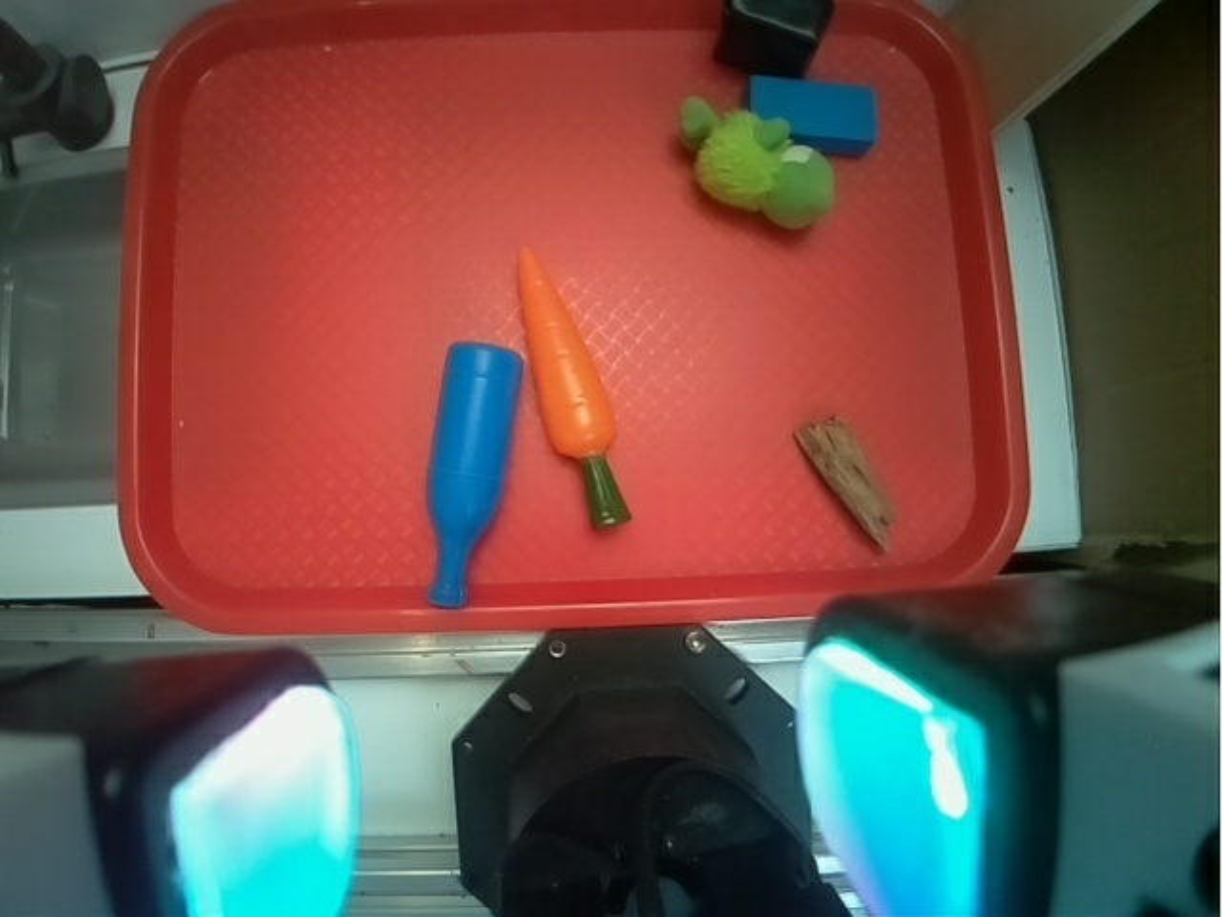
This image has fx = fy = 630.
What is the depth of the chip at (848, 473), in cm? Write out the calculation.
Actual span ≈ 6.2 cm
Endpoints: (811, 422), (889, 528)
Span in the image = √((889 - 811)² + (528 - 422)²) = 132 px
Depth = focal length · actual span / span in the image = 630 · 6.2 / 132 = 29.6 cm
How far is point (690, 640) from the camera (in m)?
0.272
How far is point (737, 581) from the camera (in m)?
0.290
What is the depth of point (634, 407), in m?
0.299
